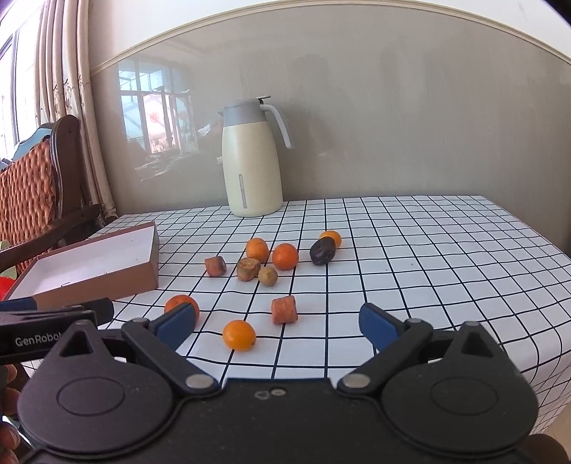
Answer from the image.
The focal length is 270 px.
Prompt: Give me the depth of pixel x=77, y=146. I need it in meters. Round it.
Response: 0.66 m

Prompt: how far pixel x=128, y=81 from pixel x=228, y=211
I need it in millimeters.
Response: 562 mm

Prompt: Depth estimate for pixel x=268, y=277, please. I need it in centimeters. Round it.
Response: 34 cm

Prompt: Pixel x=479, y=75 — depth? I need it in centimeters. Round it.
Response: 47 cm

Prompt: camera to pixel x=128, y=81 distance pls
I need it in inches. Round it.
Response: 25 in

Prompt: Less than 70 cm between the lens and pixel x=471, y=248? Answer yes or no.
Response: Yes

